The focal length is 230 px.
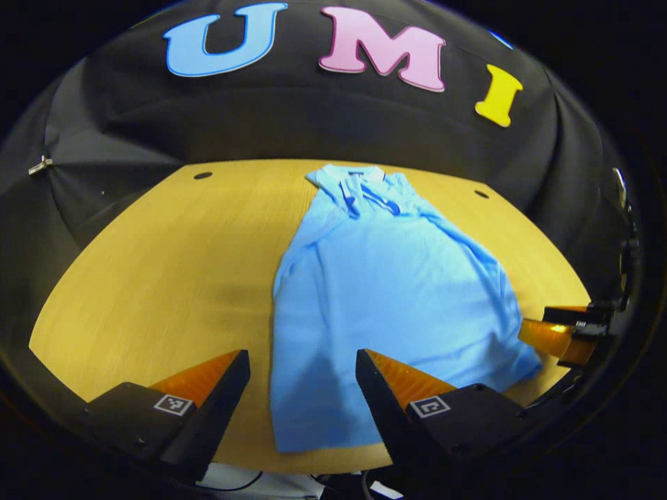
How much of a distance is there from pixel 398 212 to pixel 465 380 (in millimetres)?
319

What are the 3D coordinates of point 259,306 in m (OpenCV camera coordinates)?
(-0.076, 0.067, 0.219)

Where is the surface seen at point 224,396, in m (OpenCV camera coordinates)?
(-0.051, 0.081, 0.077)

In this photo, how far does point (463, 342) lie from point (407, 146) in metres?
0.615

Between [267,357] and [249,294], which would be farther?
[249,294]

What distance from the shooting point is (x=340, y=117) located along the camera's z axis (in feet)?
1.656

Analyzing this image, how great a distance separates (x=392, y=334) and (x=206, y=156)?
2.357ft

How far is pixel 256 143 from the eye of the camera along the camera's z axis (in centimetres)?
55.4

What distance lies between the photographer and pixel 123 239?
267 mm

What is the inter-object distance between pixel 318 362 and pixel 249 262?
164 millimetres

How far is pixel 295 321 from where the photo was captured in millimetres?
208

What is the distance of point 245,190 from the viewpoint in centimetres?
43.3

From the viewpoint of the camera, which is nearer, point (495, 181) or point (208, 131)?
point (208, 131)

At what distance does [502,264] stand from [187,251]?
1.696 ft

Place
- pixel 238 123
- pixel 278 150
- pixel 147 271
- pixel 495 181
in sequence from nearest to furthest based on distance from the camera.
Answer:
pixel 147 271 → pixel 238 123 → pixel 278 150 → pixel 495 181

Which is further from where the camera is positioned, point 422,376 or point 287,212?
point 287,212

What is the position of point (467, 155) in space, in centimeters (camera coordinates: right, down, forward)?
(46.7, -36.3, 60.2)

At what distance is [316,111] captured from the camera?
0.482 meters

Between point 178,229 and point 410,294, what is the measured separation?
36.6 centimetres

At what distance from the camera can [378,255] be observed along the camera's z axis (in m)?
0.297

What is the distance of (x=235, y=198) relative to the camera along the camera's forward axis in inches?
15.83

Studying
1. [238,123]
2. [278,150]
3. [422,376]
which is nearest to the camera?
[422,376]

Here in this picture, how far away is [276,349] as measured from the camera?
181 millimetres
